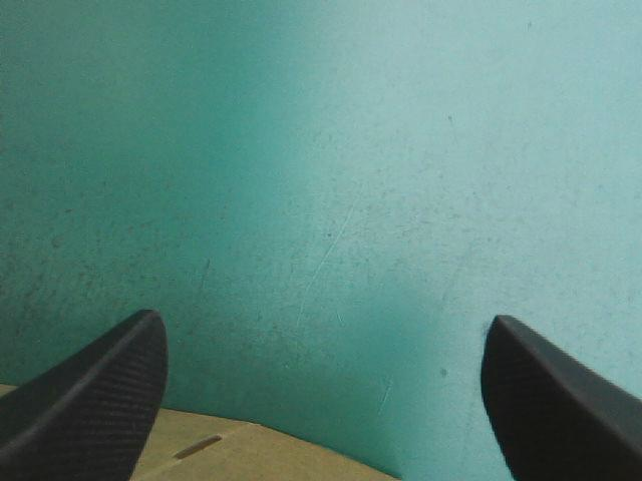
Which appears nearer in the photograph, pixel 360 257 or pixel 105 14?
pixel 360 257

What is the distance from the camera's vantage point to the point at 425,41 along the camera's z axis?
36.6 cm

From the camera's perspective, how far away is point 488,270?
0.329 meters

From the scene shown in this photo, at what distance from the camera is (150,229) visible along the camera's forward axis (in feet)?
1.199

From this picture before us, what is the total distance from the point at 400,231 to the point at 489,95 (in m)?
0.116

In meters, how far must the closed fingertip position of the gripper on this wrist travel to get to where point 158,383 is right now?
0.040

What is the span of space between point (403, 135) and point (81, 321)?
26.7 centimetres

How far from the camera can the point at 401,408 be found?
0.321 m

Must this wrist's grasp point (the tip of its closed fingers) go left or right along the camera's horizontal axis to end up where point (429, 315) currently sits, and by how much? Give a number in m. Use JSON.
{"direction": "right", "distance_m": 0.071}

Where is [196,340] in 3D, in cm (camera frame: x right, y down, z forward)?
(-8.6, 8.6, 34.6)

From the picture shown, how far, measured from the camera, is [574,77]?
34.7 cm

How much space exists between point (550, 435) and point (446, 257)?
0.810 ft

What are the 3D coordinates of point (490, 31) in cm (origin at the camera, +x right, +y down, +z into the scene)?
(12.3, -13.4, 36.1)

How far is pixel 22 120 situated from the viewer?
397mm

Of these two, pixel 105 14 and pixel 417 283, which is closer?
pixel 417 283

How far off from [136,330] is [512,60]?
33.4 cm

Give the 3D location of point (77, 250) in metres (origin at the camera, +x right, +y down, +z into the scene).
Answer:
(-0.180, 0.024, 0.370)

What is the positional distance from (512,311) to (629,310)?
0.070 metres

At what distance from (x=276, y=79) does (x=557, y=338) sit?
26.4 cm

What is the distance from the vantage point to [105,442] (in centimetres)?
9.2

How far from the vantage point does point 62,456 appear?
0.252 ft

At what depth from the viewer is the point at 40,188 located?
15.09 inches

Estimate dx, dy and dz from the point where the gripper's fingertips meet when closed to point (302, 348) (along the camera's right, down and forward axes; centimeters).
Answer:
(-1.3, 5.7, 21.3)

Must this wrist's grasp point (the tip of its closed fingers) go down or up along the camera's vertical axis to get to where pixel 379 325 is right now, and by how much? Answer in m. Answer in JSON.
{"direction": "down", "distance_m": 0.040}
